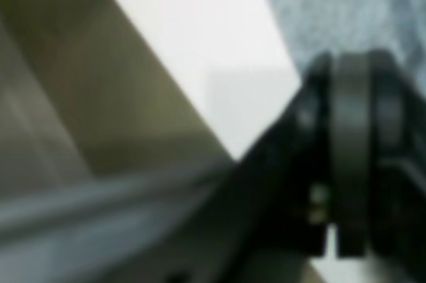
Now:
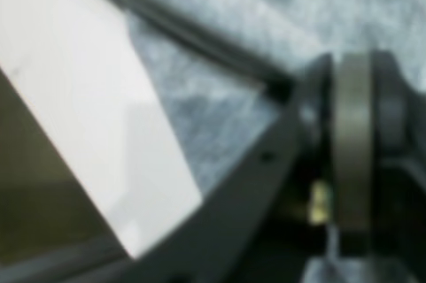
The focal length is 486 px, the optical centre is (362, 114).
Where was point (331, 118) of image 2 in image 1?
on the gripper
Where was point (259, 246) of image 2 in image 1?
on the gripper
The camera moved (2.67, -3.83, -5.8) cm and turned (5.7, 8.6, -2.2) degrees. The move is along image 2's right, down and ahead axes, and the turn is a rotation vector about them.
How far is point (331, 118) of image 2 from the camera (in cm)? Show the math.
Match in image 1: it moves with the camera, so can't triangulate
Estimated depth ≈ 9.5 cm
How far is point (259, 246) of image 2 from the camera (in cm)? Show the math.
Match in image 1: it moves with the camera, so can't triangulate
Estimated depth ≈ 6.9 cm
